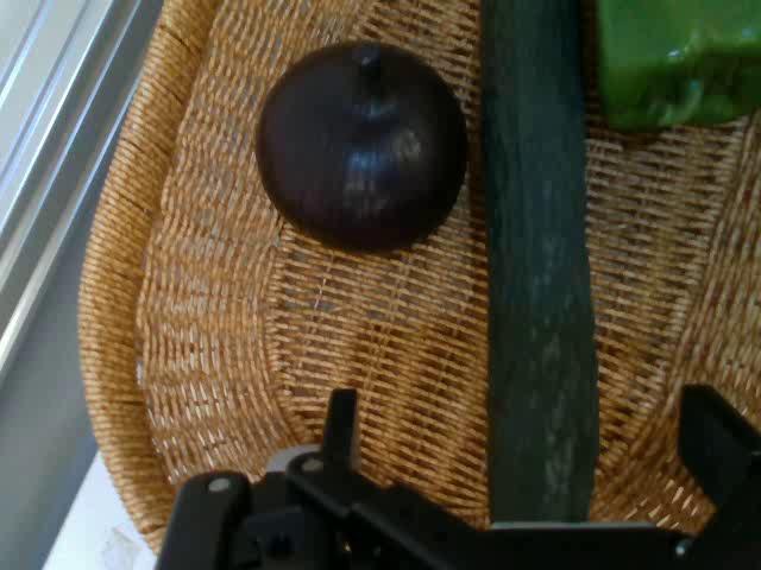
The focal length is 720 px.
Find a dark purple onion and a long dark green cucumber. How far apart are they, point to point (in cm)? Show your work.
Dark purple onion: pixel (360, 145), depth ≈ 24.9 cm
Long dark green cucumber: pixel (539, 297), depth ≈ 24.1 cm
Offset in the image plane ≈ 8.0 cm
Depth offset = 24.9 - 24.1 = 0.8 cm
Distance = √(offset in the image plane² + depth offset²) = √(8.0² + 0.8²) = 8.0 cm
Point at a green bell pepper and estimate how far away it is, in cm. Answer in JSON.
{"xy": [678, 59], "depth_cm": 23.2}
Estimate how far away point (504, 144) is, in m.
0.262
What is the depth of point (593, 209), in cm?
29.2
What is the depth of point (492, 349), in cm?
24.5
